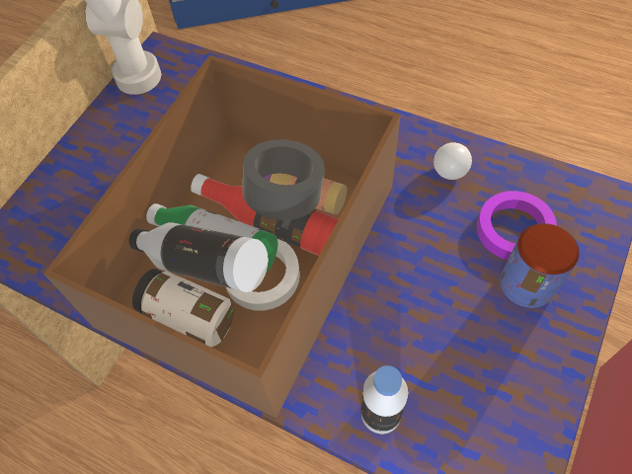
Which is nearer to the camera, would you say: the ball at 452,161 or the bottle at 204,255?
The bottle is in front.
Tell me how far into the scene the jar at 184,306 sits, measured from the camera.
The depth is 79.7 centimetres.
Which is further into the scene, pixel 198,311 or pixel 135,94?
Pixel 135,94 is further away.
